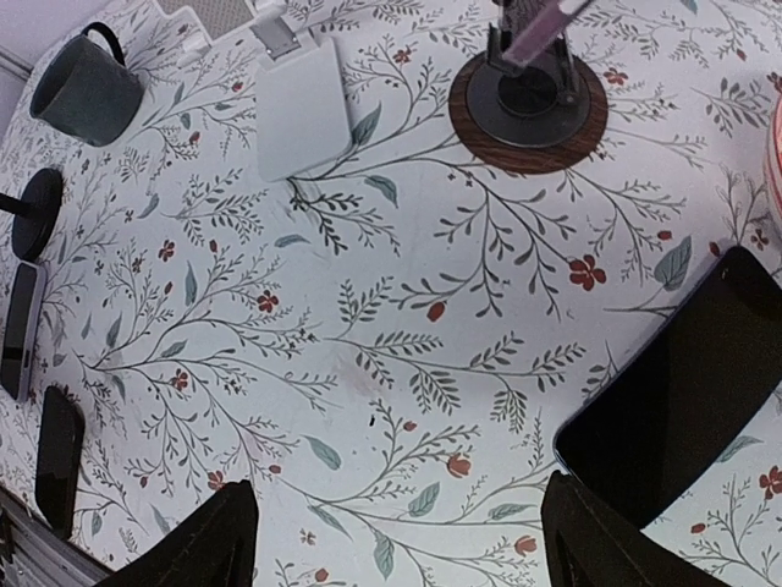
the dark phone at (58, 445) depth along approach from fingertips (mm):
131
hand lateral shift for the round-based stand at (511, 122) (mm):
right 64
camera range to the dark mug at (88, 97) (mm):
271
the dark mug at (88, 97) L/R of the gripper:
left
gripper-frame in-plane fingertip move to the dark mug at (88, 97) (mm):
left 268; up 126
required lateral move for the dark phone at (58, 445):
left
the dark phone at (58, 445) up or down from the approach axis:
down
